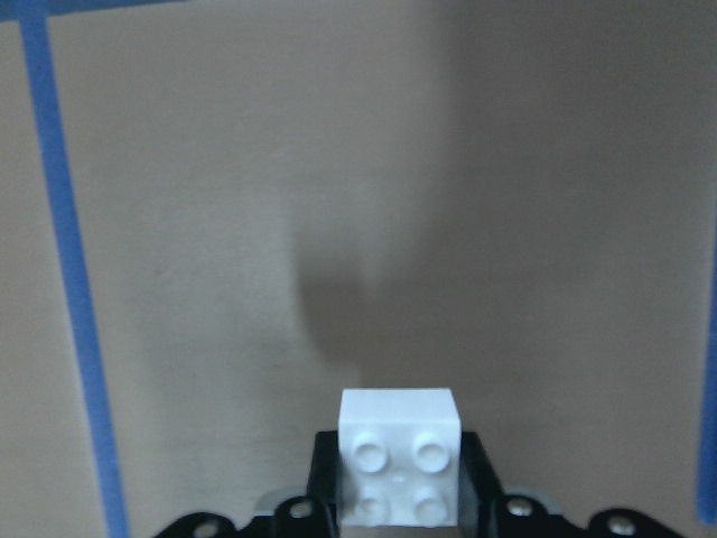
Camera distance of point column 75, row 141? I need it in inches. Answer: Depth: 7 inches.
Point column 620, row 49 — depth? I need it in inches. Answer: Point column 620, row 49 sits about 7 inches away.
Roughly how far is point column 75, row 141 from point column 375, row 409 in the actual scene? I need it in inches. Answer: approx 6 inches
Say the depth of point column 308, row 340. I need it in inches. Answer: Maybe 8 inches.
Check which of point column 211, row 119 and point column 375, row 409 is farther from the camera. Answer: Point column 211, row 119.
Please tell me the depth of point column 514, row 265 as seen from the camera. I need it in inches. Answer: The depth is 8 inches.
